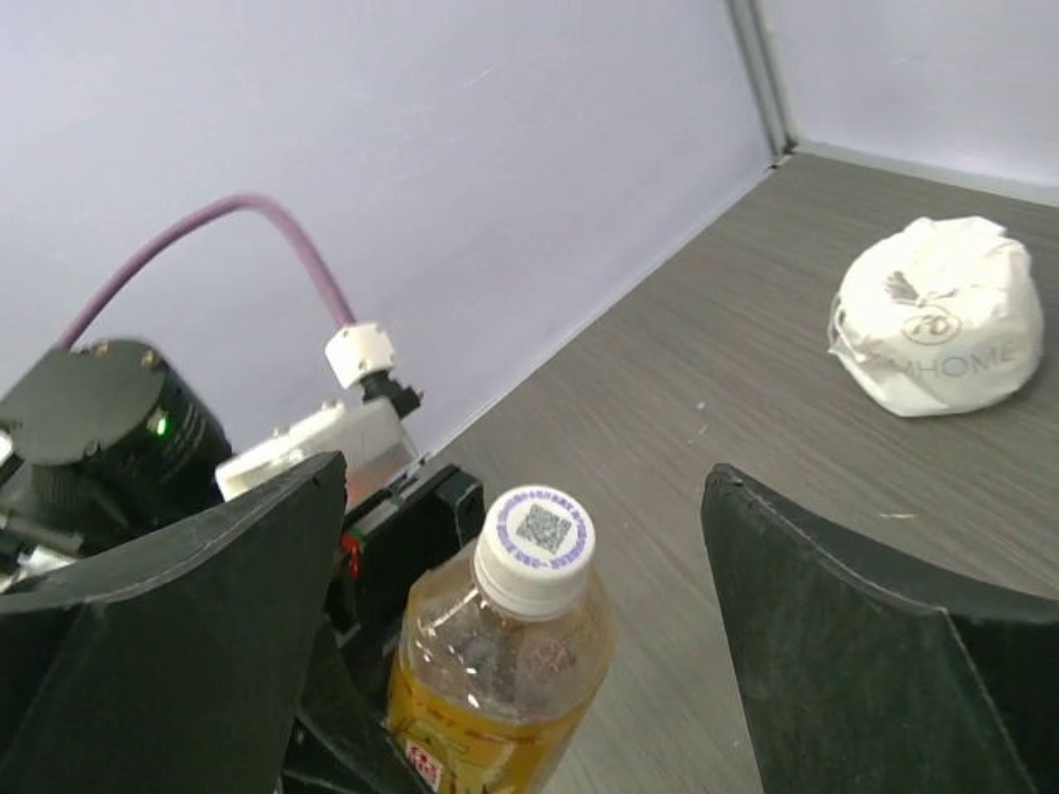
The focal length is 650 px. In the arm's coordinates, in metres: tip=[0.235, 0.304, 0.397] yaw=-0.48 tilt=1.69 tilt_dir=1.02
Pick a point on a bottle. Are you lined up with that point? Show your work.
Bottle: pixel (502, 660)
Where the gripper would land if lowered straight down: (592, 562)
Error right in the image ≈ -0.036 m
Error up in the image ≈ -0.013 m
Image right, in the arm's axes = (cos(yaw), sin(yaw)) = (cos(-0.48), sin(-0.48)) = (0.887, -0.462)
Image up, in the arm's axes = (-sin(yaw), cos(yaw)) = (0.462, 0.887)
Move = error right × image right + error up × image up = -0.036 × (0.887, -0.462) + (-0.013) × (0.462, 0.887) = (-0.038, 0.005) m
New position = tip + move = (0.235, 0.304) + (-0.038, 0.005) = (0.197, 0.309) m
Distance to move = √((-0.038)² + 0.005²) = 0.038 m
Lined up (within 0.02 m)? 0.038 ≥ 0.02, so no
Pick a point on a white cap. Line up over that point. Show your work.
White cap: pixel (535, 550)
Where the gripper would land if lowered straight down: (592, 562)
Error right in the image ≈ -0.013 m
Error up in the image ≈ 0.003 m
Image right, in the arm's axes = (cos(yaw), sin(yaw)) = (cos(-0.48), sin(-0.48)) = (0.887, -0.462)
Image up, in the arm's axes = (-sin(yaw), cos(yaw)) = (0.462, 0.887)
Move = error right × image right + error up × image up = -0.013 × (0.887, -0.462) + 0.003 × (0.462, 0.887) = (-0.010, 0.009) m
New position = tip + move = (0.235, 0.304) + (-0.010, 0.009) = (0.225, 0.313) m
Distance to move = √((-0.010)² + 0.009²) = 0.013 m
Lined up before moving (within 0.02 m)? 0.013 < 0.02, so yes
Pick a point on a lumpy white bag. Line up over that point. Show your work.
Lumpy white bag: pixel (935, 330)
Where the gripper would land if lowered straight down: (592, 562)
Error right in the image ≈ 0.179 m
Error up in the image ≈ 0.266 m
Image right, in the arm's axes = (cos(yaw), sin(yaw)) = (cos(-0.48), sin(-0.48)) = (0.887, -0.462)
Image up, in the arm's axes = (-sin(yaw), cos(yaw)) = (0.462, 0.887)
Move = error right × image right + error up × image up = 0.179 × (0.887, -0.462) + 0.266 × (0.462, 0.887) = (0.282, 0.153) m
New position = tip + move = (0.235, 0.304) + (0.282, 0.153) = (0.517, 0.457) m
Distance to move = √(0.282² + 0.153²) = 0.321 m
Lined up before moving (within 0.02 m)? 0.321 ≥ 0.02, so no
